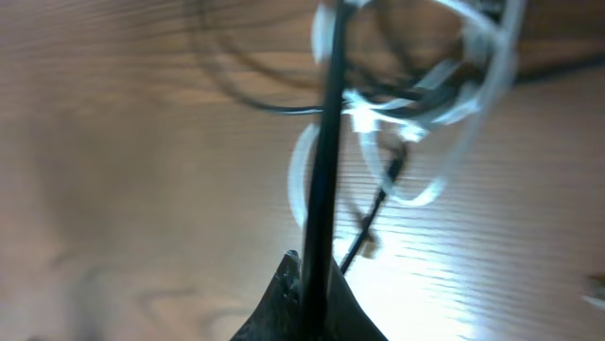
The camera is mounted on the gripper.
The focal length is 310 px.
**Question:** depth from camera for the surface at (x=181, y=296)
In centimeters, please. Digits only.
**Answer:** 31.9

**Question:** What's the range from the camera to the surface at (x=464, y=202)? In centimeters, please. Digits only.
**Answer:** 17.9

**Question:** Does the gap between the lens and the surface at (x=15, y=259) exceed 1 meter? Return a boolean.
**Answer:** False

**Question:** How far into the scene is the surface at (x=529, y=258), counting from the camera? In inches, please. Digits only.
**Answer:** 6.6

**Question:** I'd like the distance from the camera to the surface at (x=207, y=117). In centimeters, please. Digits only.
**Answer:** 26.3

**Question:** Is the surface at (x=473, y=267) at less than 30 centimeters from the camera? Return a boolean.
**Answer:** True

